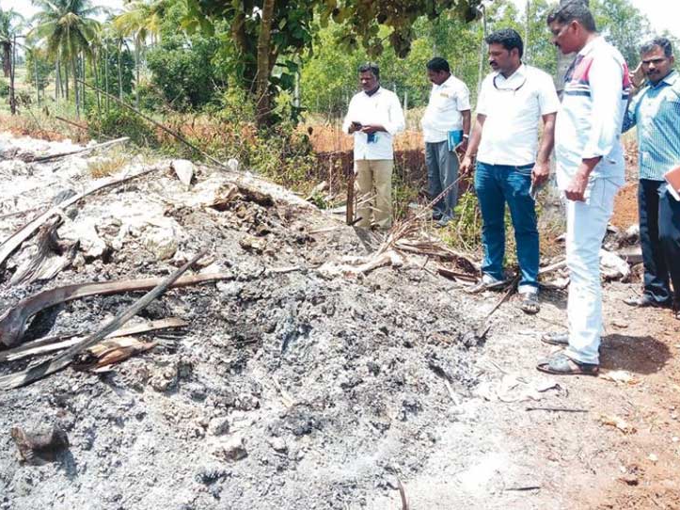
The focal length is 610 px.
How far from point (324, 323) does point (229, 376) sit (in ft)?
2.18

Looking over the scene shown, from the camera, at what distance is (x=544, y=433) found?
293 cm

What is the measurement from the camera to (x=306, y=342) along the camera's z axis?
3293mm

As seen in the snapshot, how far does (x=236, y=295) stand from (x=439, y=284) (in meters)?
1.75

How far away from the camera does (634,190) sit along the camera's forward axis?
1042cm

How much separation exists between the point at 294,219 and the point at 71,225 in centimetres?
180

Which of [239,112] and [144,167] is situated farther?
[239,112]

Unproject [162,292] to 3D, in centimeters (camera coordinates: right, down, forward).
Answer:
(-93, 20, 319)

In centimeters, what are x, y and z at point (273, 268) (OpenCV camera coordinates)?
(-42, 9, 386)

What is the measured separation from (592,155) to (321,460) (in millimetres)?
2042

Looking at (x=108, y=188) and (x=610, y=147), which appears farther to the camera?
(x=108, y=188)

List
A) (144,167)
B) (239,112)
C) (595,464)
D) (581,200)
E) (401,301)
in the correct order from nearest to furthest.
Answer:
(595,464) → (581,200) → (401,301) → (144,167) → (239,112)

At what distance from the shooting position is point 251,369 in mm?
3072

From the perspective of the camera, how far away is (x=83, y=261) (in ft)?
11.3

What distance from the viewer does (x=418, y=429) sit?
2922 mm

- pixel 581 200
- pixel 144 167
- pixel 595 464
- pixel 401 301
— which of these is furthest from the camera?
pixel 144 167

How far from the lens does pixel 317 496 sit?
96.2 inches

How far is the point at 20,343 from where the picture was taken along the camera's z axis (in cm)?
284

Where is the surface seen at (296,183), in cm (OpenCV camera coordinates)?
(-47, -76, 654)

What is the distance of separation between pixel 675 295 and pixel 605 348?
3.23ft

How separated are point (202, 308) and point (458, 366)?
148cm

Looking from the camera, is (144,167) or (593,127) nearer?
(593,127)

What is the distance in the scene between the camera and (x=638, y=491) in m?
2.54
